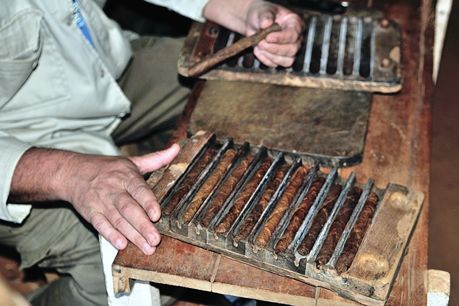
sensor-to-second cigar mold seen at (270, 208) distance:
3.4 ft
farther item, the spot at pixel (211, 224) vs the spot at pixel (298, 100):
the spot at pixel (298, 100)
the worn wooden plank seen at (287, 119) camera depth:
4.0 ft
the rolled cigar seen at (231, 51) depth value:
4.1 ft
the worn wooden plank seen at (287, 119) distance from the spot at pixel (294, 108):
0.1 ft
the cigar mold frame seen at (316, 57) camera range:
4.2 ft
the spot at pixel (294, 108) depth (from camera):
4.0 ft
